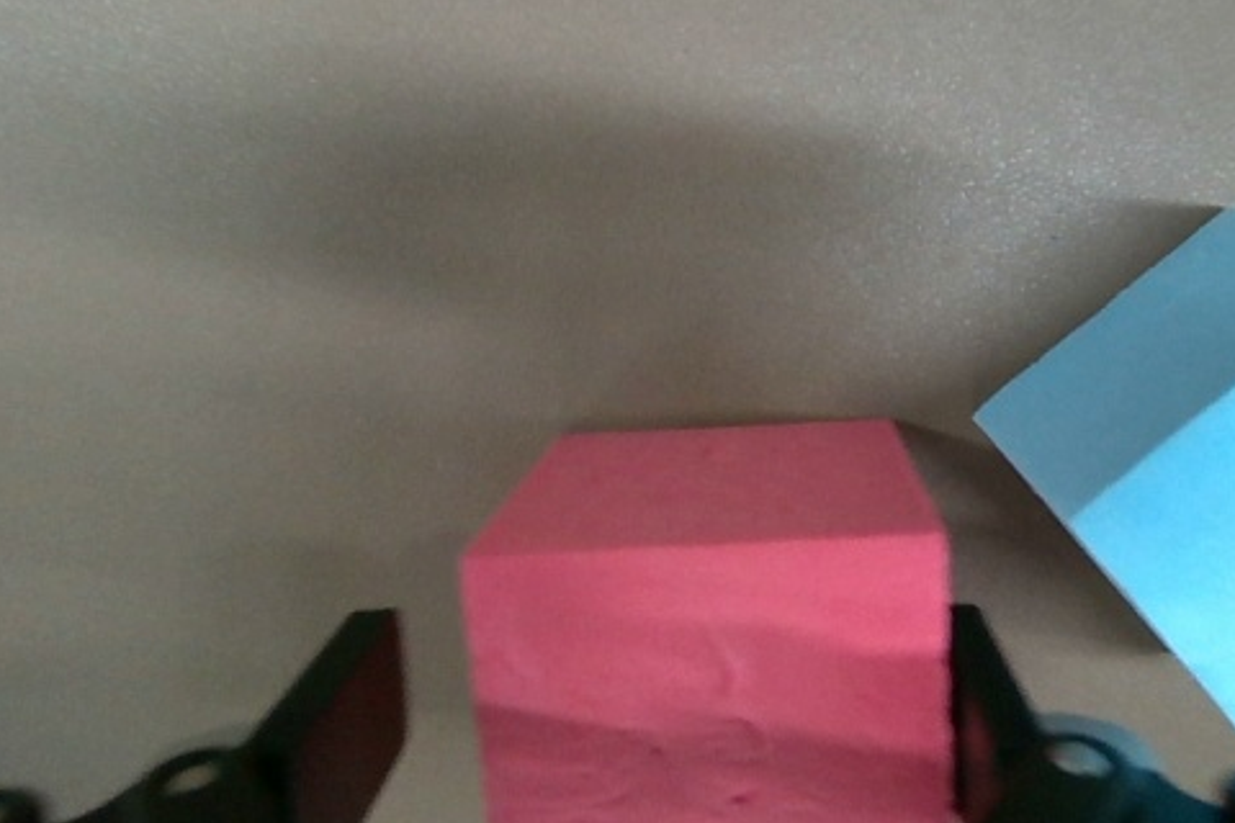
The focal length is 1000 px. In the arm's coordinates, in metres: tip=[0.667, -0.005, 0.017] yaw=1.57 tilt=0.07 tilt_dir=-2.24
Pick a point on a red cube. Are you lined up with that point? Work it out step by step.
Red cube: pixel (711, 628)
Where the gripper would land: (665, 633)
Gap right in the picture: about 0.010 m
Gap up in the picture: about 0.019 m
Picture right, in the arm's axes = (cos(yaw), sin(yaw)) = (cos(1.57), sin(1.57)) = (0.001, 1.000)
Picture up, in the arm's axes = (-sin(yaw), cos(yaw)) = (-1.000, 0.001)
Move = gap right * picture right + gap up * picture up = 0.010 * (0.001, 1.000) + 0.019 * (-1.000, 0.001) = (-0.019, 0.010) m
Target = tip + move = (0.667, -0.005) + (-0.019, 0.010) = (0.648, 0.005) m
Length of the move = sqrt((-0.019)^2 + 0.010^2) = 0.021 m
Lined up (within 0.02 m)? 0.021 >= 0.02, so no
